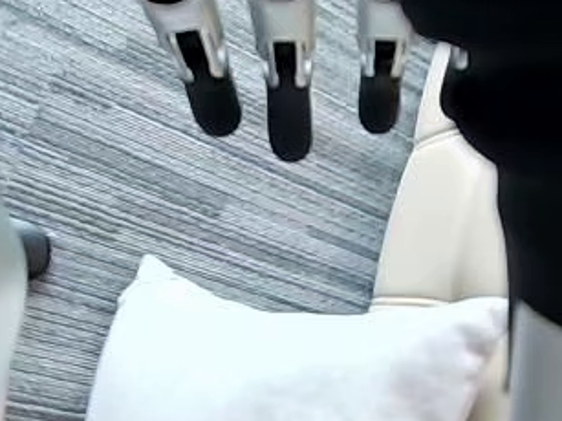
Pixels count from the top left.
Need the closer of the spot at pixel (178,359) and the spot at pixel (123,64) to the camera.
The spot at pixel (178,359).
Let me know the depth of the spot at pixel (323,191).
71 cm.
Tell me how far into the scene the spot at pixel (162,156) sits, measured from the camera.
64 cm.
Between the spot at pixel (335,156) and the spot at pixel (376,218), what's the distance?
10 cm.
